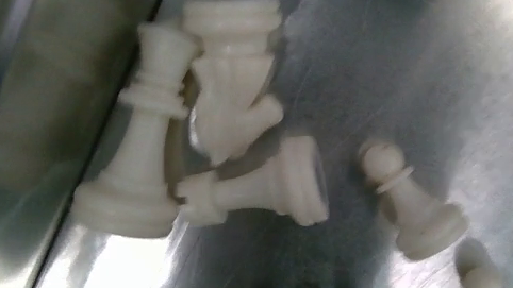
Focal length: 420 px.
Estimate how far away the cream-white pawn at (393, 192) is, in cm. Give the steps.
Actual size: about 2.6 cm
Endpoints: (361, 160), (447, 246)
Apparent size = sqrt((447 - 361)^2 + (246 - 160)^2) = 122 px
Distance = focal length * actual size / apparent size = 420 * 2.6 / 122 = 9.0 cm
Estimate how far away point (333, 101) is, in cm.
9.1
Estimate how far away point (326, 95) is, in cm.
9.1
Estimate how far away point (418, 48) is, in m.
0.090
